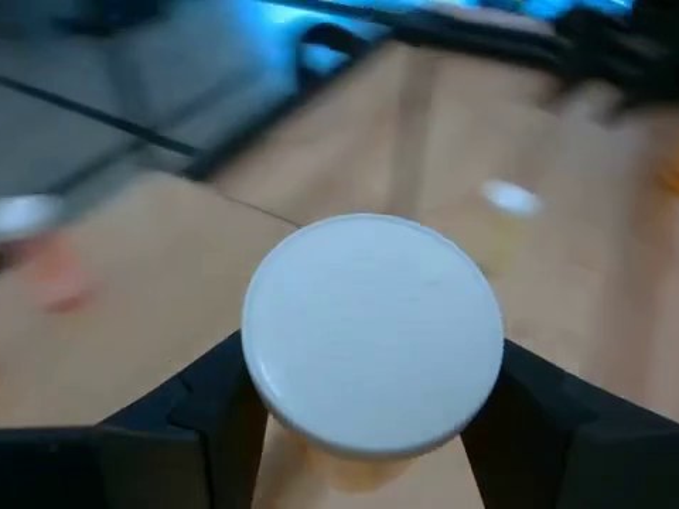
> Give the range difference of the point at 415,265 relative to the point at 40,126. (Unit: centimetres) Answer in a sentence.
I'd say -201.5 cm.
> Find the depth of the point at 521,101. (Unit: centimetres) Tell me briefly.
Around 52.3 cm.
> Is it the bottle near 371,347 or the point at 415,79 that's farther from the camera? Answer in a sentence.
The point at 415,79 is deeper.
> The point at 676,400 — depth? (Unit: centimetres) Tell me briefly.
26.8 cm from the camera.
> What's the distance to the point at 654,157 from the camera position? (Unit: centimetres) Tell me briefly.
44.6 cm.
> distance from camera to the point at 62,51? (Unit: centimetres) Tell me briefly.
Approximately 272.6 cm.
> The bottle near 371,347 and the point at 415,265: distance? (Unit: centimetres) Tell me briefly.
Roughly 1.8 cm.
